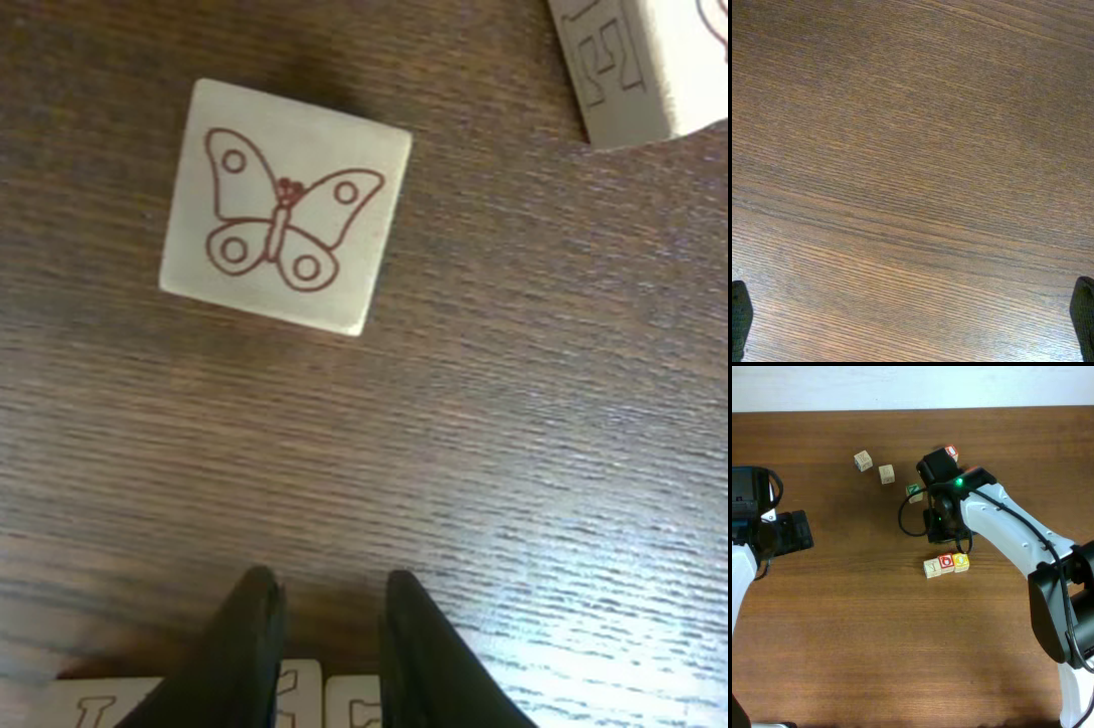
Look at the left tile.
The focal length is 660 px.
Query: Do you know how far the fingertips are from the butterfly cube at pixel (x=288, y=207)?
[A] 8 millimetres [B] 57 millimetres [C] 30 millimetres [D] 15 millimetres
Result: [B]
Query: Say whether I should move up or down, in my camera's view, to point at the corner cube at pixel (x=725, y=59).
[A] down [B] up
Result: [B]
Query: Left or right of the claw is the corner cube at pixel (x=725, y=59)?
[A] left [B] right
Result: [B]
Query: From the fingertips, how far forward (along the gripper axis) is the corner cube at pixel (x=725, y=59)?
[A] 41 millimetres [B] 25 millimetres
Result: [B]
